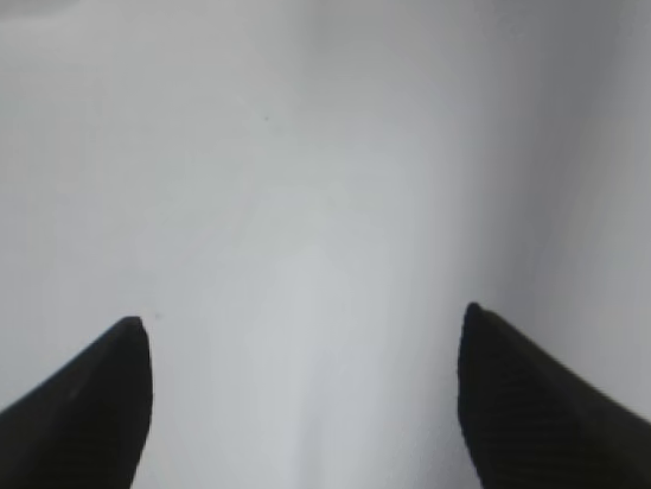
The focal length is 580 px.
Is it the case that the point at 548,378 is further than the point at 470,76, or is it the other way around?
the point at 470,76

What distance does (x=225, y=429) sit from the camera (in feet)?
1.072

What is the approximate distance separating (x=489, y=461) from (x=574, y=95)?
0.202 metres

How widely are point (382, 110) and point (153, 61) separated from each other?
112mm

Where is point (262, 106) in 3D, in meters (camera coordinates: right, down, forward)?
(-0.030, -0.066, 0.277)

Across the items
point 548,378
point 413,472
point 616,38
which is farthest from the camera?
point 413,472

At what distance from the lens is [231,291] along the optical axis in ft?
0.999

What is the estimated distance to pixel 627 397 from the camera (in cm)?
29.6

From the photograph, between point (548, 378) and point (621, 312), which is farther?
point (621, 312)

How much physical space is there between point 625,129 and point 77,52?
0.257m

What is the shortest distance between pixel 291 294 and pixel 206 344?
2.19 inches

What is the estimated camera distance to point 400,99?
0.269m

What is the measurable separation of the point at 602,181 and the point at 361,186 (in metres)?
0.109

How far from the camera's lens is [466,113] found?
26.8cm

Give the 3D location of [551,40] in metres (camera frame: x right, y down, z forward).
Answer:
(0.098, -0.089, 0.255)

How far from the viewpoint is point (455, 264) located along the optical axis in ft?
0.942

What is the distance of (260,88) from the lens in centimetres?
27.5

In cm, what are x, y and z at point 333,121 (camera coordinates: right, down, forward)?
(0.4, -5.8, 27.5)

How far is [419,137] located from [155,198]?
135 millimetres

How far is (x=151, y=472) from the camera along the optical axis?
34.0 cm

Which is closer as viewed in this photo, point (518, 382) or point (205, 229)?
point (518, 382)

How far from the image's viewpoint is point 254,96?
27.6 centimetres

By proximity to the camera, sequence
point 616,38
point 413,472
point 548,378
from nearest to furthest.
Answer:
point 548,378, point 616,38, point 413,472
